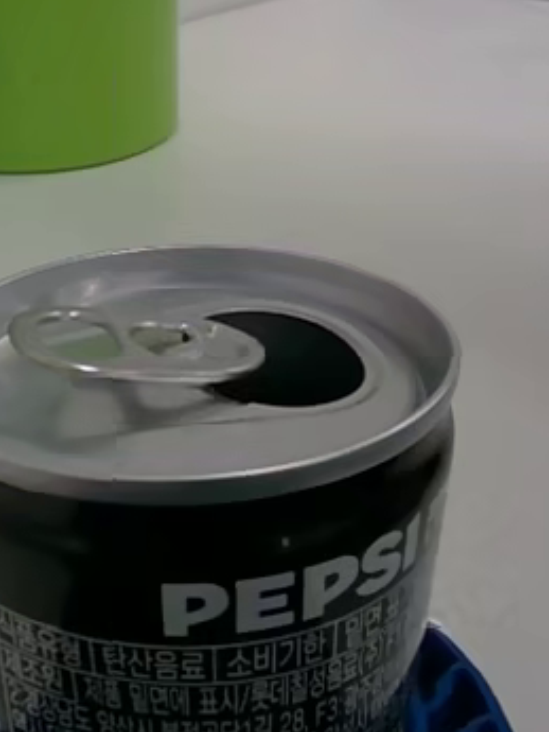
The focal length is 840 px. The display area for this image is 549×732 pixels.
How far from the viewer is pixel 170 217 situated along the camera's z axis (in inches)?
14.22

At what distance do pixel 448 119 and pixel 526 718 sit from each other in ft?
1.248

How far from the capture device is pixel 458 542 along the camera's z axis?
0.677 ft

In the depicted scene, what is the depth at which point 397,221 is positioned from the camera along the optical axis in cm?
36.4

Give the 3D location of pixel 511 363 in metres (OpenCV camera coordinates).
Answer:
(0.076, -0.001, 0.273)

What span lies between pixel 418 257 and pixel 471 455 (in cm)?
12.1

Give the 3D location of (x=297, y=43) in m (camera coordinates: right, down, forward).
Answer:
(0.017, -0.238, 0.615)

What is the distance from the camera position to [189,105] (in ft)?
1.607

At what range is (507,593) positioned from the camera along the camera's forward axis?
193 mm

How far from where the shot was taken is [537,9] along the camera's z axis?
72.2 centimetres

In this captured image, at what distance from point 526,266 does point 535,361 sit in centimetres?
7.0

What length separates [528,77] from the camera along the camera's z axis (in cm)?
55.3

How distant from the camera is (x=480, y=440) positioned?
0.240 metres

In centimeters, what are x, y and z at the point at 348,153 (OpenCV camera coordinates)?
(3.8, -10.9, 43.2)

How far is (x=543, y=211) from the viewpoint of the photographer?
37.8 cm
